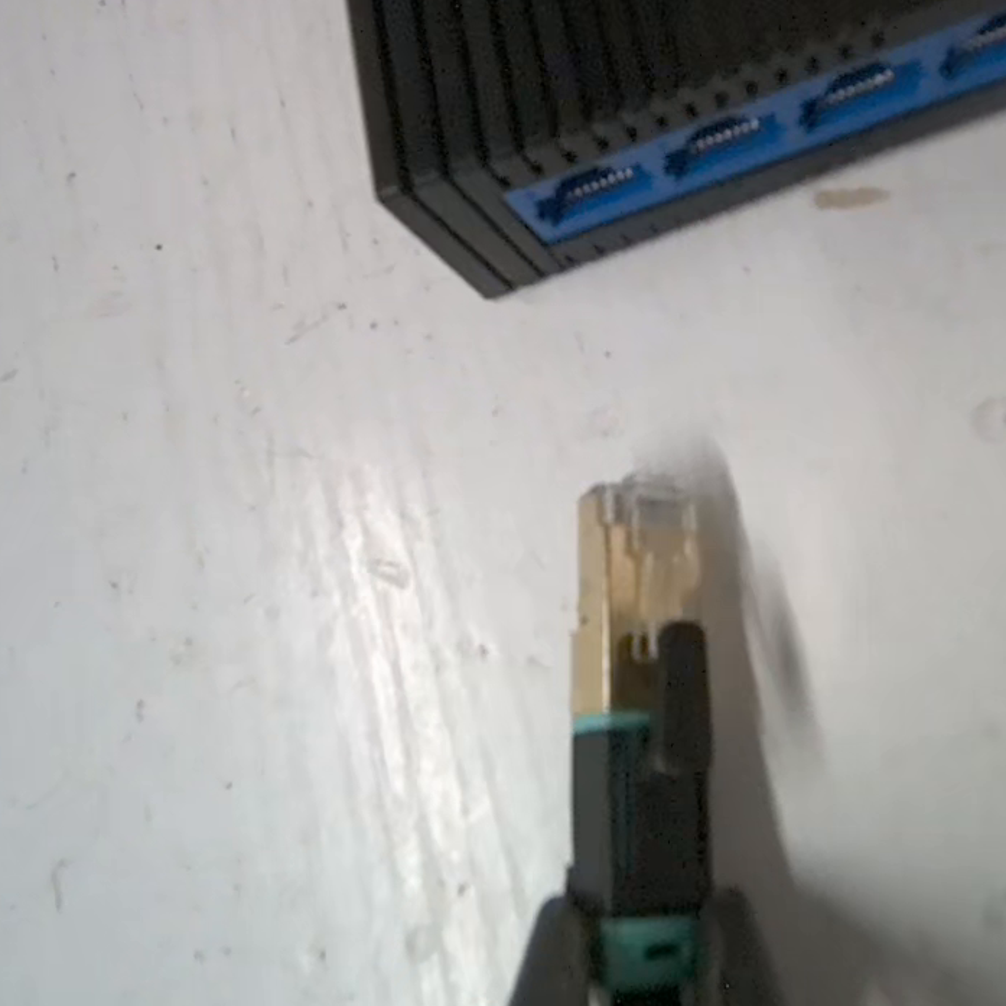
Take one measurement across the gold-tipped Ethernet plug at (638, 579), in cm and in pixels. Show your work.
Actual size ≈ 2.2 cm
Edges: (634, 712), (642, 477)
Apparent size = √((642 − 634)² + (712 − 477)²) = 235 px
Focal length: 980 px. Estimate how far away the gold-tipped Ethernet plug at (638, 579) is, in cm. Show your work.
Distance from the camera = focal length × actual size ÷ apparent size = 980 × 2.2 ÷ 235 = 9.2 cm
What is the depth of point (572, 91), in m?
0.092
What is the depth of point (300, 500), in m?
0.121
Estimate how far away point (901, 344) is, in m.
0.105
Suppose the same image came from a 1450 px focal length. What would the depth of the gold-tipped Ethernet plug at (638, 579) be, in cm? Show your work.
Distance from the camera = focal length × actual size ÷ apparent size = 1450 × 2.2 ÷ 235 = 13.6 cm
